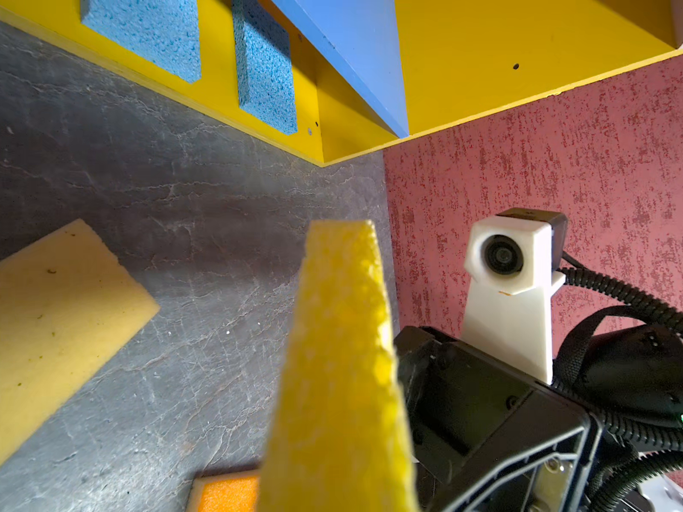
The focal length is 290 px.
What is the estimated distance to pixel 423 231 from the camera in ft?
2.339

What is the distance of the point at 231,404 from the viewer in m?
0.268

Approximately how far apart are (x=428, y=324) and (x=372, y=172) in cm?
36.9

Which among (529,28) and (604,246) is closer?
(529,28)

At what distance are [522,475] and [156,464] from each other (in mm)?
234

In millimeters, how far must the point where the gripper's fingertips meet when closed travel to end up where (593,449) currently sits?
107

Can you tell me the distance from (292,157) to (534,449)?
37.0 centimetres

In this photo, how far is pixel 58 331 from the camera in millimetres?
165

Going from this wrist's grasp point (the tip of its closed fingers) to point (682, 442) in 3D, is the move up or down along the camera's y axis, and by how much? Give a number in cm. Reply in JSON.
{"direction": "down", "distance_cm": 1.8}

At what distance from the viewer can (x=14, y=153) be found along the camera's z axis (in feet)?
0.558

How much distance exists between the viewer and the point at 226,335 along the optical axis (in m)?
0.273

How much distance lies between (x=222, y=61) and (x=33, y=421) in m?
0.293

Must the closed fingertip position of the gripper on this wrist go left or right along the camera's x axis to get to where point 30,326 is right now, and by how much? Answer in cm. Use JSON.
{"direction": "left", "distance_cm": 16.4}

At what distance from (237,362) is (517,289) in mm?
247

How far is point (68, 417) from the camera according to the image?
178 millimetres

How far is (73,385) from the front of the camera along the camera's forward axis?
0.166m

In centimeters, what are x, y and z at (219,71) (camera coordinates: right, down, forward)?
(-11.7, -16.6, 28.3)

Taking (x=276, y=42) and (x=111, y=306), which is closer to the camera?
(x=111, y=306)

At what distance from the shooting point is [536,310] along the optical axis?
13.5cm

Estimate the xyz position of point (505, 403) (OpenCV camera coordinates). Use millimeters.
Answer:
(81, 68, 139)

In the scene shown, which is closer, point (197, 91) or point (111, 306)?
point (111, 306)

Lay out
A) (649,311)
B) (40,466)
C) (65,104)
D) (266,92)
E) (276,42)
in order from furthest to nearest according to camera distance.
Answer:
(276,42) > (266,92) > (65,104) > (40,466) > (649,311)

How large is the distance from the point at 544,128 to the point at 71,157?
74.4cm

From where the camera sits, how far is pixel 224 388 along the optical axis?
265 mm

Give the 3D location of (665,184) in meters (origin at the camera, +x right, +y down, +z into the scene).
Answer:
(0.588, -0.121, 0.495)

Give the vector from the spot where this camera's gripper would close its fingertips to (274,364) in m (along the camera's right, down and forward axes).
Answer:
(-0.076, 0.060, 0.225)

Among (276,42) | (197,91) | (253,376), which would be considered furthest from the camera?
(276,42)
